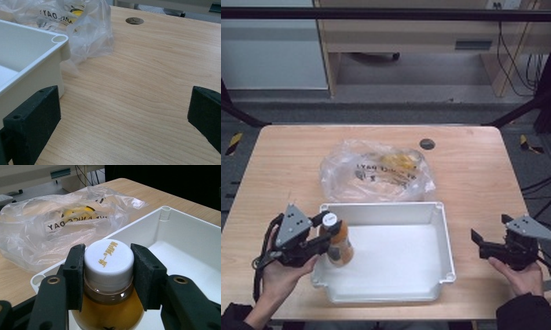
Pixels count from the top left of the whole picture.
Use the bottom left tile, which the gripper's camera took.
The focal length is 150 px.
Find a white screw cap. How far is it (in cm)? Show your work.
Position in the image: (108, 259)
Edges: (85, 265), (132, 265)
Span in the image = 132 − 85 = 47 px
True span ≈ 2.7 cm
Depth = focal length × true span ÷ span in the image = 150 × 2.7 ÷ 47 = 8.6 cm
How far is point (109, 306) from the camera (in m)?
0.086
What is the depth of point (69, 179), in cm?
184.4
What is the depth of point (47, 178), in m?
1.434
